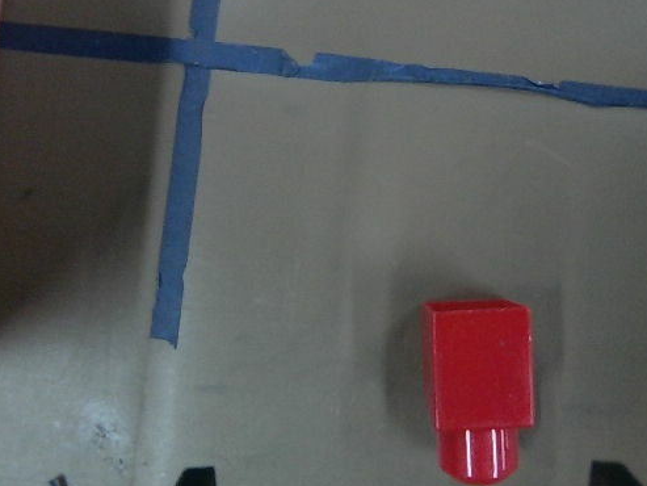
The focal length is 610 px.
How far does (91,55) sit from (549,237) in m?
0.178

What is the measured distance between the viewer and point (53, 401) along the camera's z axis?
225mm

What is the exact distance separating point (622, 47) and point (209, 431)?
0.204 metres

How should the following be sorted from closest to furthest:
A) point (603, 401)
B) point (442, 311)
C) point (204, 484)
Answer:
point (204, 484) < point (442, 311) < point (603, 401)

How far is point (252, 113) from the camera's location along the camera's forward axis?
0.735ft

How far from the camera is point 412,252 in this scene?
0.718 ft

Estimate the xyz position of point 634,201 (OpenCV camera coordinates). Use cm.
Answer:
(11.2, -1.5, 21.5)

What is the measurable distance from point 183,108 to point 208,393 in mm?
103

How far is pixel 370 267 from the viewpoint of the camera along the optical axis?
22.0 cm

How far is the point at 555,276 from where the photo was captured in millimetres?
215

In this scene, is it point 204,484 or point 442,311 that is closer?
point 204,484

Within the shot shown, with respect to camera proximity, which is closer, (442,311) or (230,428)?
(442,311)

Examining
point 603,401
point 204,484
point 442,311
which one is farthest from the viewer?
point 603,401

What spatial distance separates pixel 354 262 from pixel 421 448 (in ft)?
0.234

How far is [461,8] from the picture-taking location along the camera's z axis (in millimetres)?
221

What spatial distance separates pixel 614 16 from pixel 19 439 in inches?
10.42

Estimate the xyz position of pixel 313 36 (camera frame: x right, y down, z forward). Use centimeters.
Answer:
(-0.4, -7.5, 22.4)

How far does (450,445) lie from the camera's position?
0.193m

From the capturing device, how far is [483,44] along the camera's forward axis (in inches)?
8.66

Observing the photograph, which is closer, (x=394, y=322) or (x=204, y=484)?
(x=204, y=484)

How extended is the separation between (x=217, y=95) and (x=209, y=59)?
0.043 ft

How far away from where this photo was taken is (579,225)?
0.707 ft

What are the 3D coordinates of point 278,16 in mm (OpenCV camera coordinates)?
(-16, -82, 225)
